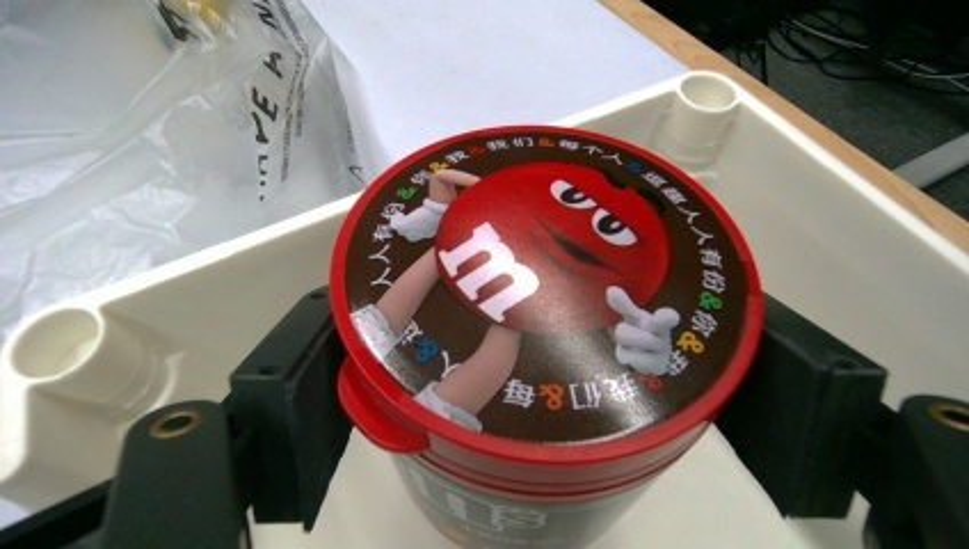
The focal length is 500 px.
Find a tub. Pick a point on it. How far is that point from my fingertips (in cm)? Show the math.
Where the fingertips would meet: at (522, 312), depth ≈ 11.2 cm
Tub: at (545, 314), depth ≈ 7.1 cm
Ahead = object depth − fingertip depth = 7.1 − 11.2 = -4.1 cm
Right of the fingertips ≈ 0.0 cm
Down from the fingertips ≈ -0.3 cm
Straight-line distance = √(ahead² + right² + down²) = √((-4.1)² + 0.0² + (-0.3)²) = 4.1 cm
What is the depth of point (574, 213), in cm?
8.2
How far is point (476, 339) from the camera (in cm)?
6.8
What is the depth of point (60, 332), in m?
0.103
